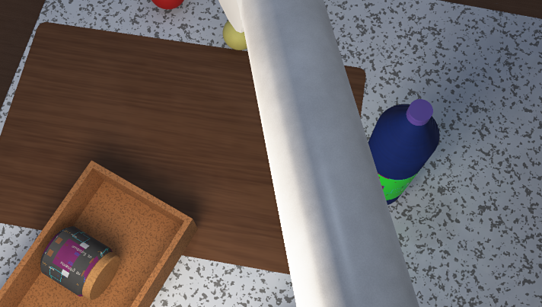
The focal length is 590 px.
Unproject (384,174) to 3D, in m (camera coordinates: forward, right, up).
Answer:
(0.875, 0.167, -0.031)

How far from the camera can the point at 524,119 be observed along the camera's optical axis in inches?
42.57

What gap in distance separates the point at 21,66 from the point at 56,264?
0.43 metres

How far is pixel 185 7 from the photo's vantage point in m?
1.16

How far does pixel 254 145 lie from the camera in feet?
3.49

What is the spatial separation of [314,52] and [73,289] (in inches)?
24.88

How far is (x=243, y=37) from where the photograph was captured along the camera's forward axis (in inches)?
42.46

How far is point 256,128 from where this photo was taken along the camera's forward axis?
42.32 inches

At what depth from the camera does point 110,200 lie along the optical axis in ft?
3.37

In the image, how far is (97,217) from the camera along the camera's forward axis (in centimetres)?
101.6

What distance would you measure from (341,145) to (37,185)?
0.78 metres

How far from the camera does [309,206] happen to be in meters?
0.40

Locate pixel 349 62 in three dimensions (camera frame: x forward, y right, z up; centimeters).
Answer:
(112.0, 14.9, 17.1)

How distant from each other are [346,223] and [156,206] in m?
0.64

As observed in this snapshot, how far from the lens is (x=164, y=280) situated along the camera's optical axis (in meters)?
0.97

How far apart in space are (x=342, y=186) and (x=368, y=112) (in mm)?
708

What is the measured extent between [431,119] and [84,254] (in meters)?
0.55

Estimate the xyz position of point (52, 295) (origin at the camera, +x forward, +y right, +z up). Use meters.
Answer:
(0.971, -0.363, -0.236)
